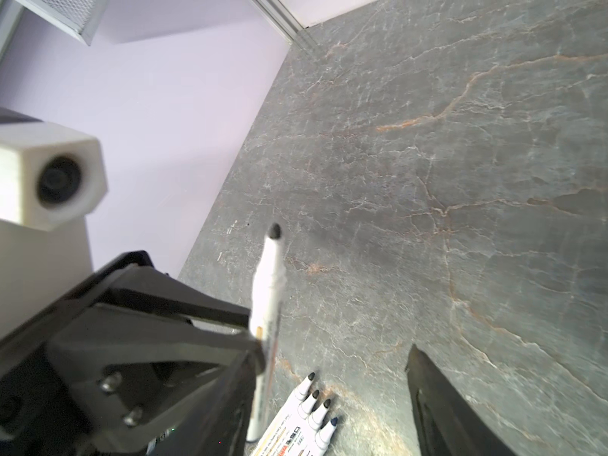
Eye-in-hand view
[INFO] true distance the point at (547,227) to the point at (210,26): 66.2cm
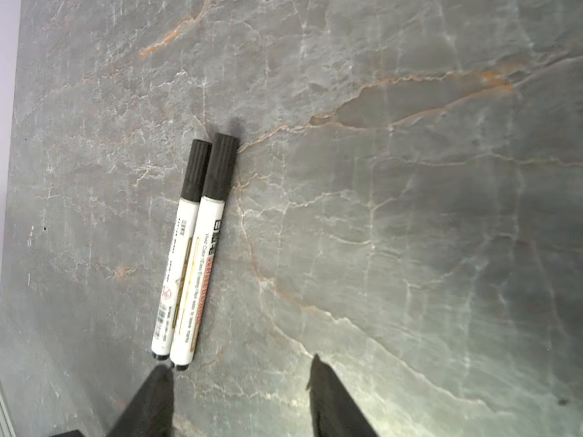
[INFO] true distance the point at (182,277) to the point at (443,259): 14.5cm
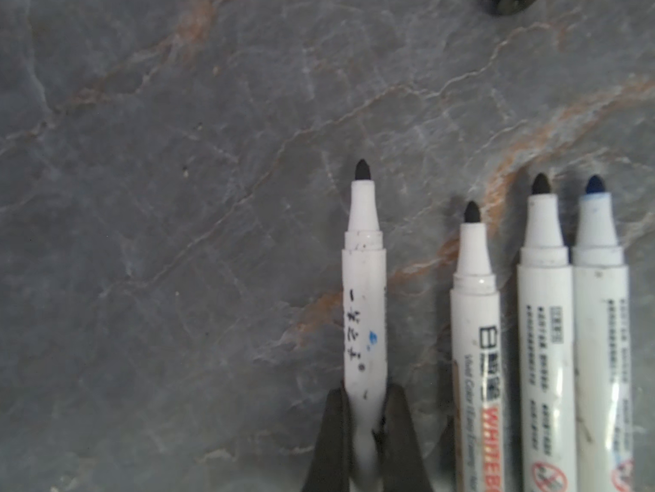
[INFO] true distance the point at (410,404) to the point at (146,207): 11.1cm
